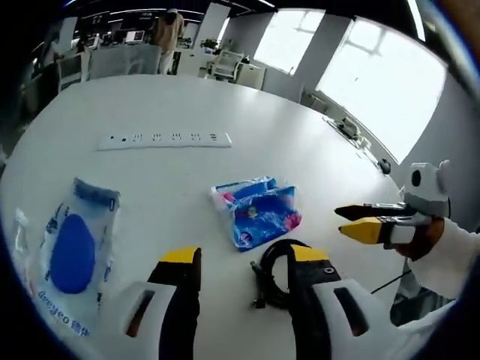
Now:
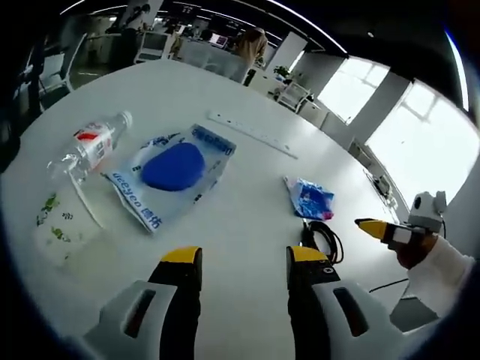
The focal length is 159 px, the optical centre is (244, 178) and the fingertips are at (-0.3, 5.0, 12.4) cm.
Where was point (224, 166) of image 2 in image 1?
[111, 232]
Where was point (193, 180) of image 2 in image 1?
[89, 271]
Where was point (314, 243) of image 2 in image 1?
[274, 283]
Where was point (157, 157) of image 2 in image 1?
[54, 251]
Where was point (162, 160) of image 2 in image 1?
[59, 253]
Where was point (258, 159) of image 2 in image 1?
[169, 178]
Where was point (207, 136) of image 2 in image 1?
[86, 193]
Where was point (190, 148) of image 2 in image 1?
[75, 222]
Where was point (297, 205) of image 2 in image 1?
[237, 236]
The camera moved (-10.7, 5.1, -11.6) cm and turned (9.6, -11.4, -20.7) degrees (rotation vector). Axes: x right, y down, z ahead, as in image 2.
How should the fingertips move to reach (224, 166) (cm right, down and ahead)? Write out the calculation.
In image 1: (111, 232)
Lens distortion: too large to triangulate
Depth by eye: about 26.2 cm
Right of the camera = (x - centre x) * depth / focal length = (224 - 244) * 26.2 / 159 = -3.3 cm
Down from the camera = (y - centre y) * depth / focal length = (166 - 178) * 26.2 / 159 = -2.0 cm
From the fingertips = (right, down, depth) - fingertips = (-3.3, -2.0, 26.2) - (-0.3, 5.0, 12.4) = (-3.0, -7.0, 13.8) cm
Would the fingertips close on that exact spot? no
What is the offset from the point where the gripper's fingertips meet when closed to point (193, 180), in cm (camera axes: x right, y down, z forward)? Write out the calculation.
In image 1: (89, 271)
Lens distortion: too large to triangulate
Depth by eye: about 21.9 cm
Right of the camera: about -7.4 cm
Down from the camera: about 0.3 cm
From the fingertips = (right, down, depth) - fingertips = (-7.4, 0.3, 21.9) - (-0.3, 5.0, 12.4) = (-7.1, -4.7, 9.5) cm
Would the fingertips close on that exact spot? no
